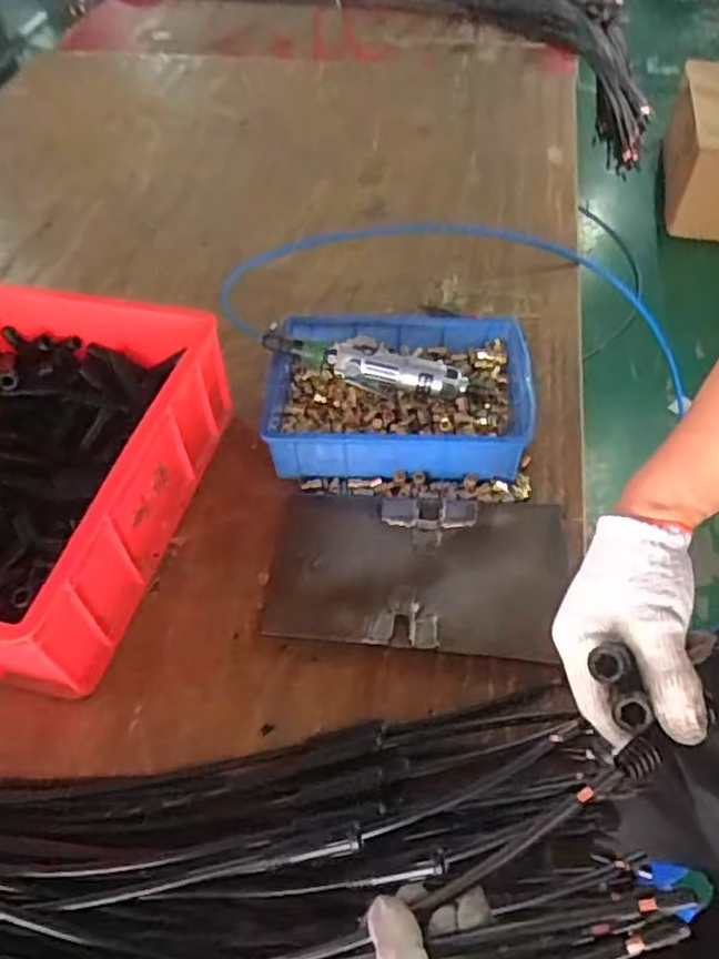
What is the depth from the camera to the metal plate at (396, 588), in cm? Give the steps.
Edges: (274, 552), (569, 583)
Actual size across the line of sight ≈ 30.1 cm
Size in the image = √((569 − 274)² + (583 − 552)²) = 297 px
Focal length ≈ 680 px
Distance from the camera = focal length × actual size / size in the image = 680 × 30.1 / 297 = 68.9 cm
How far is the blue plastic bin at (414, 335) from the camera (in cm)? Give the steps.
Edges: (264, 395), (535, 400)
Actual size across the line of sight ≈ 31.7 cm
Size in the image = √((535 − 264)² + (400 − 395)²) = 271 px
Distance from the camera = focal length × actual size / size in the image = 680 × 31.7 / 271 = 79.5 cm
